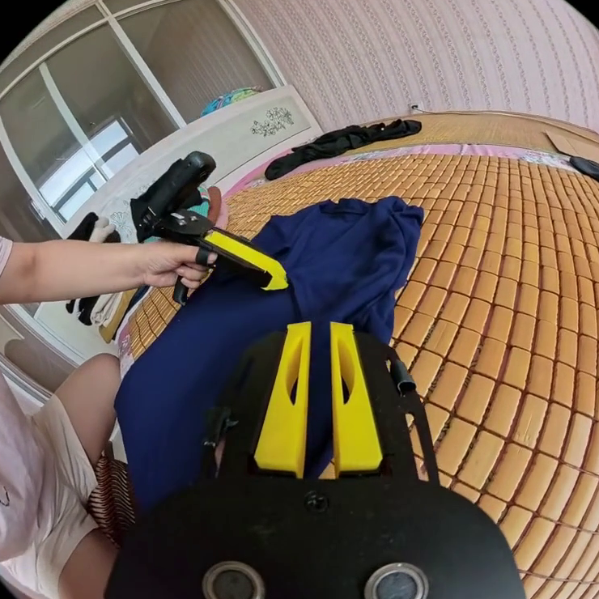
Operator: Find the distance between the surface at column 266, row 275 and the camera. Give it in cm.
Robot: 28.5 cm
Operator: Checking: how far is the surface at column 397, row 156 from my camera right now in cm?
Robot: 55.5 cm
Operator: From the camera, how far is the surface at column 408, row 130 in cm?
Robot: 72.0 cm
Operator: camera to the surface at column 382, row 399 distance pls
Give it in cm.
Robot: 7.0 cm
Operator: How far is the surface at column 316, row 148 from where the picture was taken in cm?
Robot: 89.7 cm
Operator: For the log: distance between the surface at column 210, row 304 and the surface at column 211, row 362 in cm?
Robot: 13.4 cm
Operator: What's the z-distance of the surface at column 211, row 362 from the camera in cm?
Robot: 29.3 cm
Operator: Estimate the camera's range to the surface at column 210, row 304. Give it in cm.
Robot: 39.5 cm
